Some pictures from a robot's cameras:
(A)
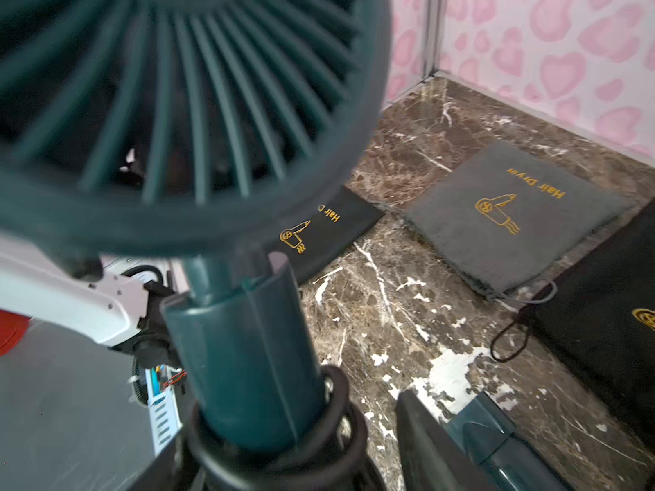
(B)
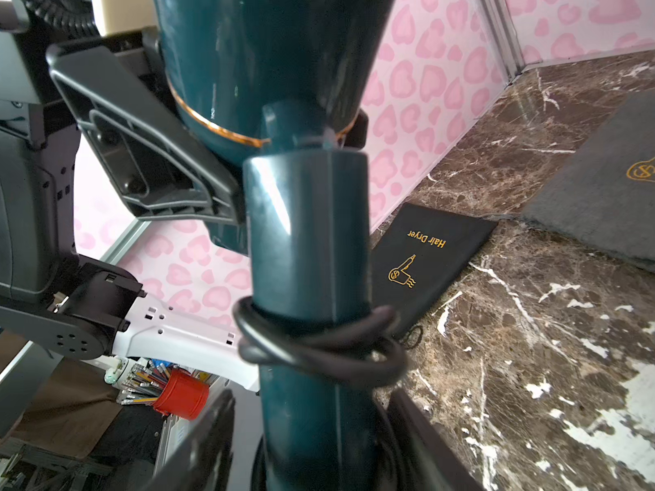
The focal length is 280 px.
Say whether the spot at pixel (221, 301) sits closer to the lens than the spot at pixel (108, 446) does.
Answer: yes
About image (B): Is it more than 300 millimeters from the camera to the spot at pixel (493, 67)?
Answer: yes
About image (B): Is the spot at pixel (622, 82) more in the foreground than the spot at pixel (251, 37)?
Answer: no
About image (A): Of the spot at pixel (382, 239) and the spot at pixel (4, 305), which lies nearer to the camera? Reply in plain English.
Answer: The spot at pixel (4, 305) sits closer.
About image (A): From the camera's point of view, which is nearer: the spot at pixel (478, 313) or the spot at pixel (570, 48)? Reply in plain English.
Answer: The spot at pixel (478, 313) is nearer.
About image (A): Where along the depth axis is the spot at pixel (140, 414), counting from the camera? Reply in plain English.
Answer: Approximately 405 millimeters.
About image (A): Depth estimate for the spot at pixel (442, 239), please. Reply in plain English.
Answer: The camera is 442 millimeters from the spot at pixel (442, 239).
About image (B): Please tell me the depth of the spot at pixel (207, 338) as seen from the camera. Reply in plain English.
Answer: Around 356 millimeters.
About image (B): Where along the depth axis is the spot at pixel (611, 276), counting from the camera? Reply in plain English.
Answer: I'd say 334 millimeters.
